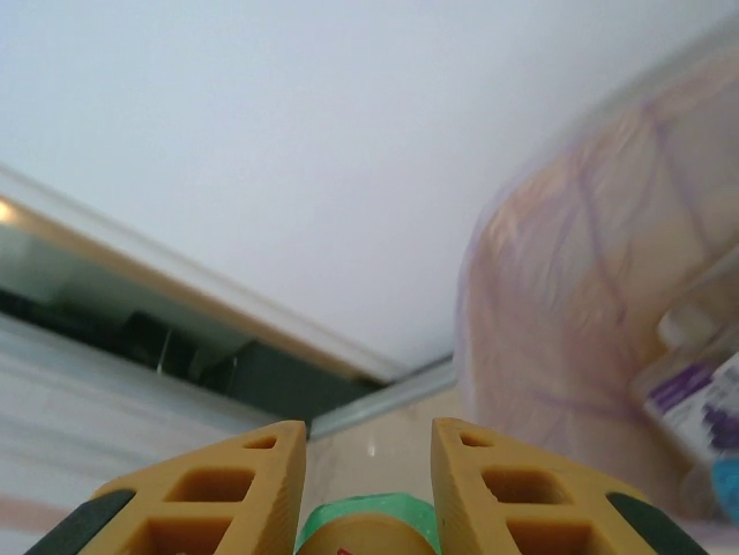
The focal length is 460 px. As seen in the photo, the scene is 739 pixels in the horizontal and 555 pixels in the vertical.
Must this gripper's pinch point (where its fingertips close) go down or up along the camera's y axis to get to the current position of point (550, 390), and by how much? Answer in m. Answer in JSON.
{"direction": "down", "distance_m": 0.049}

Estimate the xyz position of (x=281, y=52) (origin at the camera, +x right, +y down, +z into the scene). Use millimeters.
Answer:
(-83, -214, 437)

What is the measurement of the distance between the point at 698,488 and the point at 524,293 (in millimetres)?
198

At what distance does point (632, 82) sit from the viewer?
428mm

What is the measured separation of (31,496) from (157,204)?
1.665 feet

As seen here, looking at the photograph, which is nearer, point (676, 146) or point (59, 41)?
point (676, 146)

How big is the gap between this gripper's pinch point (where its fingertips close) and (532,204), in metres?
0.290

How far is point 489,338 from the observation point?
1.025 feet

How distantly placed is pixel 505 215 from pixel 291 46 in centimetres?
26.2

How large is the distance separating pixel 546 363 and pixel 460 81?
280mm

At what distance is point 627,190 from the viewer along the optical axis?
330 mm

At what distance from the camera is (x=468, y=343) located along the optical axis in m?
0.301

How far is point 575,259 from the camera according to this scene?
1.215ft

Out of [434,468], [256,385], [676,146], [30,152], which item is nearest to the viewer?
[434,468]

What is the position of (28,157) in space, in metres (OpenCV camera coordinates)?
(-0.431, -0.149, 0.574)

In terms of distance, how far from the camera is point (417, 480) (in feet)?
2.262

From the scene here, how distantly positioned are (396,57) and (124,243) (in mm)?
486

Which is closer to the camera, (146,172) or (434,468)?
(434,468)

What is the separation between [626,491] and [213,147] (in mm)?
548

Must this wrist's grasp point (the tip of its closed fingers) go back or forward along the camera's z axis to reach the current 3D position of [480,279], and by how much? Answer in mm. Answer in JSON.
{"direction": "forward", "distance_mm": 244}

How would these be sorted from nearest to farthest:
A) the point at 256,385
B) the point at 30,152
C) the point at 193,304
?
the point at 30,152 < the point at 193,304 < the point at 256,385

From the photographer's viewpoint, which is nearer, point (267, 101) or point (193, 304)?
point (267, 101)

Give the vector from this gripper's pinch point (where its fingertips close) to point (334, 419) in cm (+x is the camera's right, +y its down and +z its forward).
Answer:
(-6.9, 26.8, 85.7)

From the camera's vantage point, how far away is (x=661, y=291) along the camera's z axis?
0.396 meters

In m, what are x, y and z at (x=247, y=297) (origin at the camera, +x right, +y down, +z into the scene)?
(-0.202, 0.039, 0.772)

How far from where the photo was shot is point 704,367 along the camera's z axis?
13.59 inches

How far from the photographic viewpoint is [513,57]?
420 millimetres
